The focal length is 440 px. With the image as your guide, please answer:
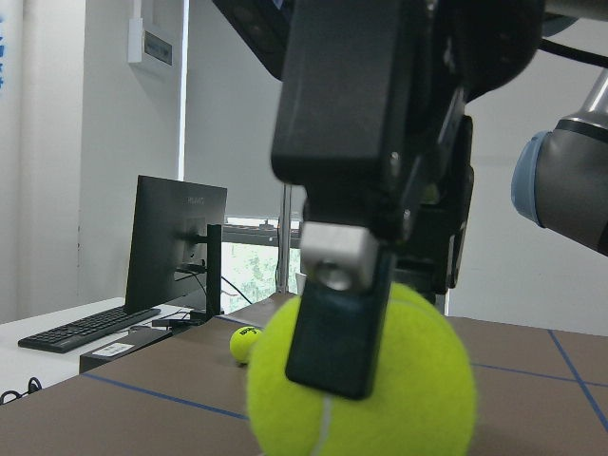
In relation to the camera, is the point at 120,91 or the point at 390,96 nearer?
the point at 390,96

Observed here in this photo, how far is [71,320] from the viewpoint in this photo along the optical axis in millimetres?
1347

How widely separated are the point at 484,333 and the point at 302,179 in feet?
3.735

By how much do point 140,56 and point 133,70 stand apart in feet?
0.280

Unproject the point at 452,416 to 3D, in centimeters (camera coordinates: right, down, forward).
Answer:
(3.8, 4.8, 11.3)

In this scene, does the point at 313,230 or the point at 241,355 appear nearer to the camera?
the point at 313,230

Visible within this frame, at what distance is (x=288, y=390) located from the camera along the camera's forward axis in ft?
0.383

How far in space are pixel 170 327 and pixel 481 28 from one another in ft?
3.916

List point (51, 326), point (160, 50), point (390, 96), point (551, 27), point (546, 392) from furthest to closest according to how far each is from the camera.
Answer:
1. point (160, 50)
2. point (51, 326)
3. point (546, 392)
4. point (551, 27)
5. point (390, 96)

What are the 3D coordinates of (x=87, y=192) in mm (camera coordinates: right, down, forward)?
(-1048, -182, 2136)

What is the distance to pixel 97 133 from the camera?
2167 mm

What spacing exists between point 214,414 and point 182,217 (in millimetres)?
641

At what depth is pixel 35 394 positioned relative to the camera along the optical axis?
0.646 meters

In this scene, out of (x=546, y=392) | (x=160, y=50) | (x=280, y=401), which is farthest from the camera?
(x=160, y=50)

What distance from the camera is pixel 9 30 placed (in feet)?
6.709

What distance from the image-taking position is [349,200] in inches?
3.98

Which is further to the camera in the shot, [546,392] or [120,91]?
[120,91]

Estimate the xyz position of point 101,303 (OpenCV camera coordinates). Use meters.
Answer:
(-0.726, 0.264, 1.577)

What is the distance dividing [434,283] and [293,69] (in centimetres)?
12.3

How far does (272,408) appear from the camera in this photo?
118 mm

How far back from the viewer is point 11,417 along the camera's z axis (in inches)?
22.76

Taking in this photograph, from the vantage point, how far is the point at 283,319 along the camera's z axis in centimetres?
12.6

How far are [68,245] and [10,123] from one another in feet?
2.111
